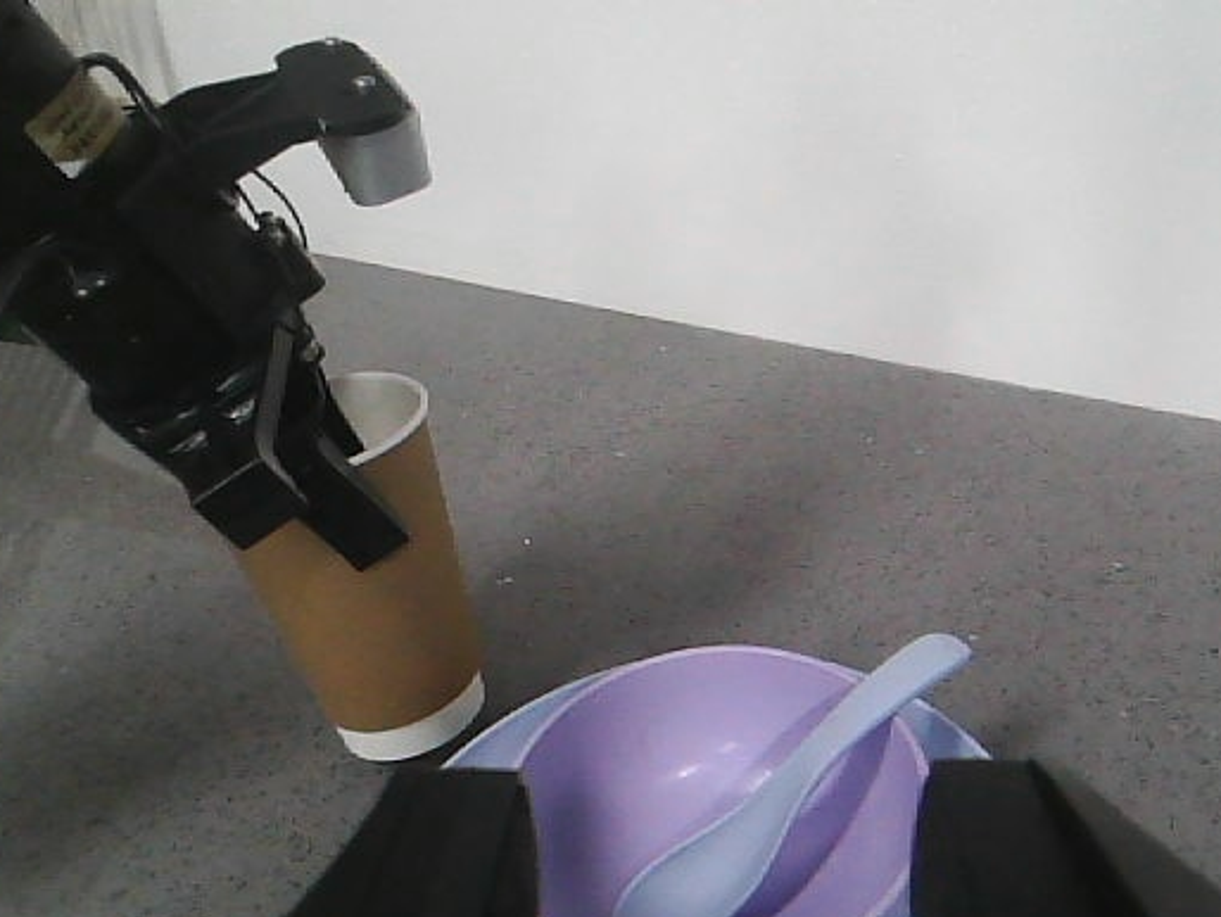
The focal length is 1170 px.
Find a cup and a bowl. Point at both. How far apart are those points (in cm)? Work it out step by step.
Cup: at (383, 640), depth ≈ 41.0 cm
Bowl: at (663, 742), depth ≈ 42.4 cm
Gap across the image ≈ 10.4 cm
Depth gap = 42.4 - 41.0 = 1.4 cm
Straight-line distance = √(gap across the image² + depth gap²) = √(10.4² + 1.4²) = 10.5 cm
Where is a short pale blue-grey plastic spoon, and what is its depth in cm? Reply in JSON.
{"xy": [701, 880], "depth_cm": 38.6}
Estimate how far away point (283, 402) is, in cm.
34.3
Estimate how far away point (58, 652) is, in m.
0.56
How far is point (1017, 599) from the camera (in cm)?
51.9
